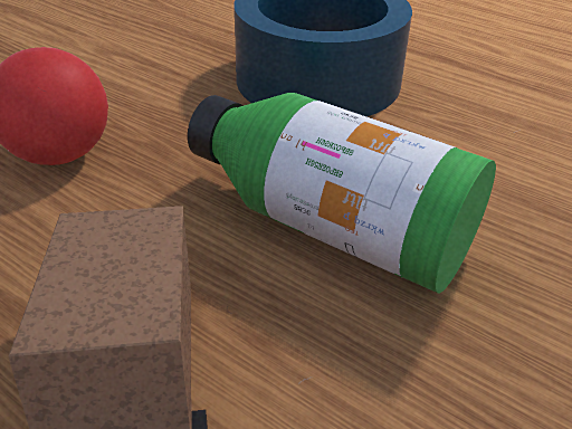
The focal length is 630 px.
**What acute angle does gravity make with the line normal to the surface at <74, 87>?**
52°

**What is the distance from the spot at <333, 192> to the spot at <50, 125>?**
136 millimetres

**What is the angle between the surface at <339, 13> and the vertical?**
0°

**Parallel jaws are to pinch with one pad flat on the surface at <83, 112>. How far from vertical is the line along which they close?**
76°

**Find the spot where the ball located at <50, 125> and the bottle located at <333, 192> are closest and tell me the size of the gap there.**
48 millimetres

